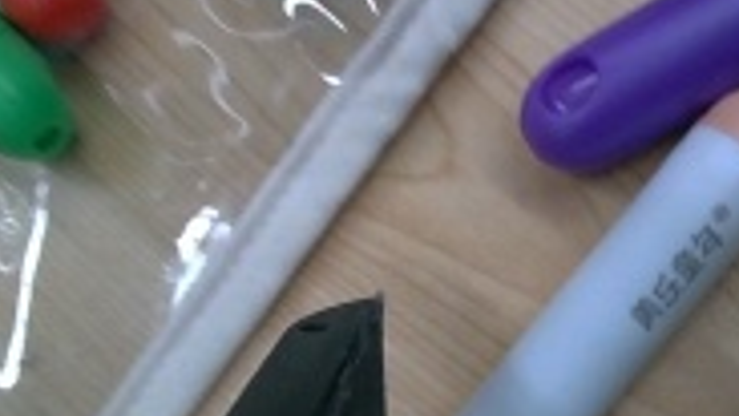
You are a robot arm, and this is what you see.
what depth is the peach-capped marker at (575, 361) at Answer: about 10.4 cm
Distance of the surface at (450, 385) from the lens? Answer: about 12.1 cm
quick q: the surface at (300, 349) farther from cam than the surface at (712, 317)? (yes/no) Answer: no
